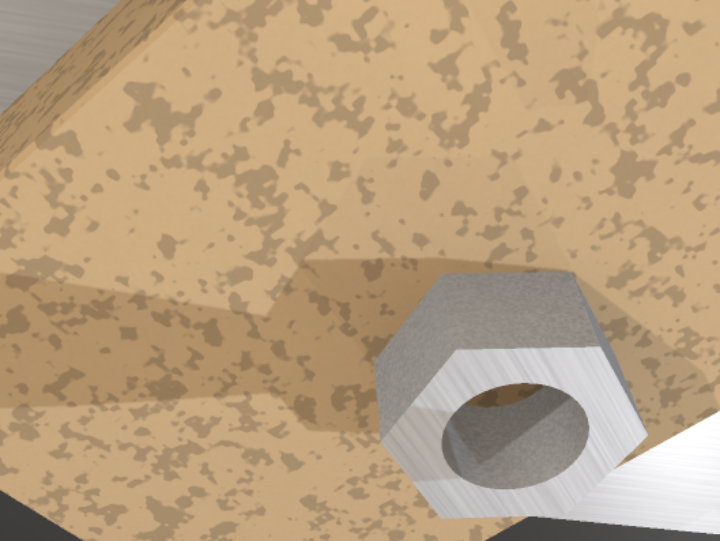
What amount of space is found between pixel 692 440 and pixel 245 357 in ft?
0.407

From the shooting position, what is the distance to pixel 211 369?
0.460ft

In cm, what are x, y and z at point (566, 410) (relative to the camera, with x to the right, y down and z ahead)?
(3.0, 2.1, 13.7)

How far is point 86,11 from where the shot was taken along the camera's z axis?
5.99 inches

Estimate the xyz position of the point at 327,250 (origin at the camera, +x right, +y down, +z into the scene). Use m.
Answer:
(-0.004, -0.003, 0.129)

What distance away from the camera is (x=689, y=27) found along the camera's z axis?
11.2 centimetres

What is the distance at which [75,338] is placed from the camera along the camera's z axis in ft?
0.445

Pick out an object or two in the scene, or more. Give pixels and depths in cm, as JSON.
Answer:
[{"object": "box", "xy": [361, 161], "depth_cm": 12.1}, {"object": "nut", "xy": [519, 438], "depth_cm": 14.1}]

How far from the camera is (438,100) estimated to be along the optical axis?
116 mm

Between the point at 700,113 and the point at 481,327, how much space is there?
0.039 m

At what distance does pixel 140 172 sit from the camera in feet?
0.395

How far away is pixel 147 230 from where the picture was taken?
4.95 inches

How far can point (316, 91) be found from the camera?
0.378ft

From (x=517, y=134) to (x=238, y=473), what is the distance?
7.3 centimetres
